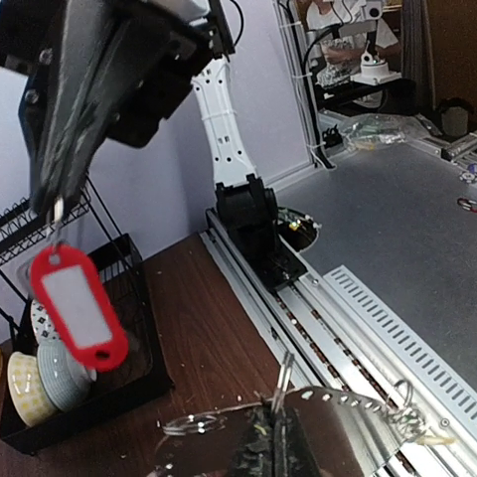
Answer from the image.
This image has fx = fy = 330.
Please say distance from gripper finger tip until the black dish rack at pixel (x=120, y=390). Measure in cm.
34.0cm
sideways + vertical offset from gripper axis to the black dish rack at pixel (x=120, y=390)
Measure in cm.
left 18.6cm, down 21.8cm
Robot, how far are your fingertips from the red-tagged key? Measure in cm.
7.3cm
